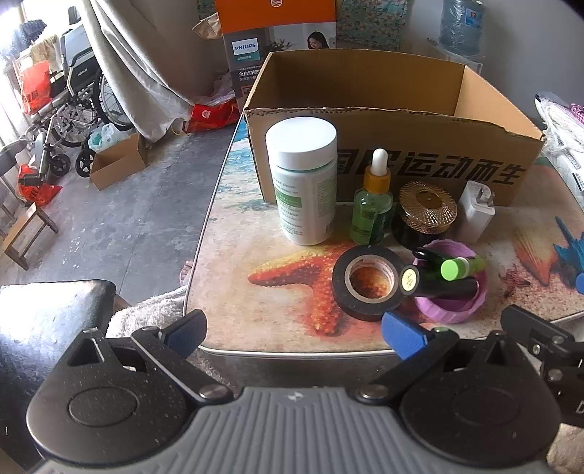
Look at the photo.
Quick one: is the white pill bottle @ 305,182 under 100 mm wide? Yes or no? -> yes
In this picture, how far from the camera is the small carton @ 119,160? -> 1086 mm
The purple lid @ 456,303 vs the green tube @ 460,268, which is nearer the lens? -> the green tube
